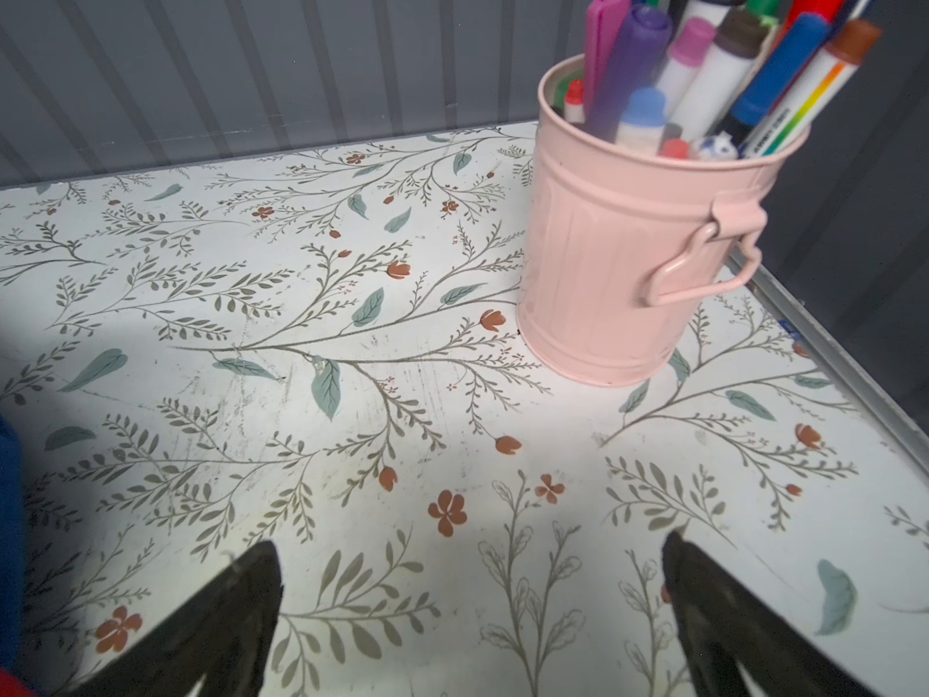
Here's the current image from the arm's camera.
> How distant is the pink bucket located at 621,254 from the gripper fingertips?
113 mm.
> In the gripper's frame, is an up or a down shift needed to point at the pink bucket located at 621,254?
Up.
